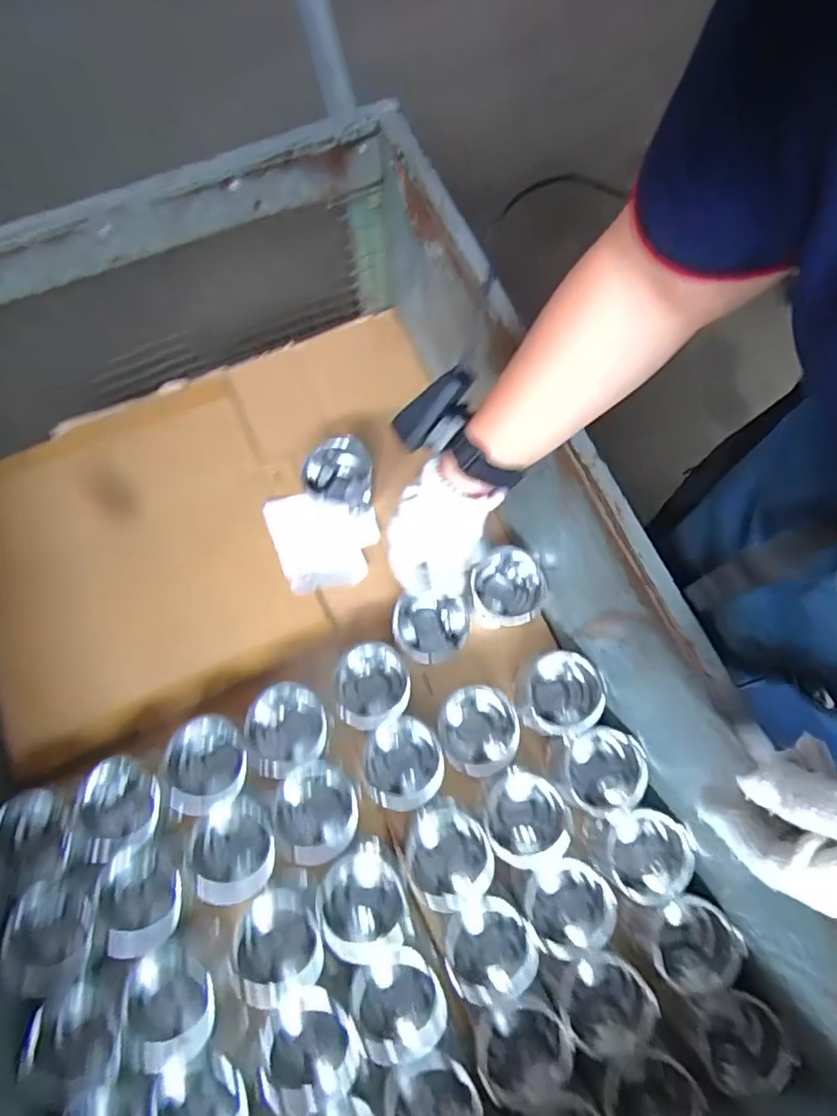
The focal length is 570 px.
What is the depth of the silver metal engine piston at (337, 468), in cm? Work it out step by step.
Edges: (350, 433), (351, 511)
Actual span ≈ 10.3 cm
Span in the image = √((351 − 350)² + (511 − 433)²) = 78 px
Depth = focal length × actual span ÷ span in the image = 570 × 10.3 ÷ 78 = 75.3 cm
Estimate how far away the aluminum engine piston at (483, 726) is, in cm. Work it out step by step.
Edges: (479, 685), (479, 778)
Actual span ≈ 10.9 cm
Span in the image = 778 − 685 = 93 px
Depth = focal length × actual span ÷ span in the image = 570 × 10.9 ÷ 93 = 66.8 cm
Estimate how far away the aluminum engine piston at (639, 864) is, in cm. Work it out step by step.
Edges: (589, 857), (695, 857)
Actual span ≈ 11.7 cm
Span in the image = 695 − 589 = 106 px
Depth = focal length × actual span ÷ span in the image = 570 × 11.7 ÷ 106 = 62.9 cm
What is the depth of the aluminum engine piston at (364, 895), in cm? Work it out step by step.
Edges: (349, 852), (401, 944)
Actual span ≈ 11.2 cm
Span in the image = √((401 − 349)² + (944 − 852)²) = 106 px
Depth = focal length × actual span ÷ span in the image = 570 × 11.2 ÷ 106 = 60.2 cm
